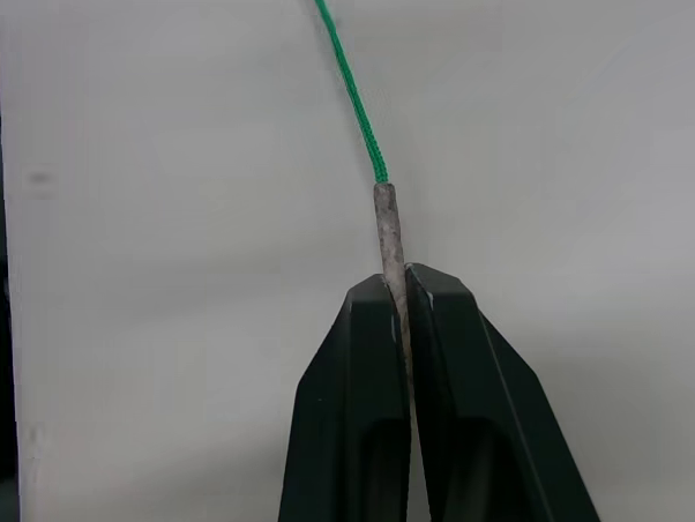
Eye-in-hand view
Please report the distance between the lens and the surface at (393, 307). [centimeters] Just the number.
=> 7.5
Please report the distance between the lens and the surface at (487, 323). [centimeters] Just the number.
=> 7.3
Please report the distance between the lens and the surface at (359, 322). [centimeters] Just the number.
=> 7.0
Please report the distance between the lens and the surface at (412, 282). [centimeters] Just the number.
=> 8.6
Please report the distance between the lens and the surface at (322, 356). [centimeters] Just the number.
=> 7.1
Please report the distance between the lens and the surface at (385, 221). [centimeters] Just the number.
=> 10.0
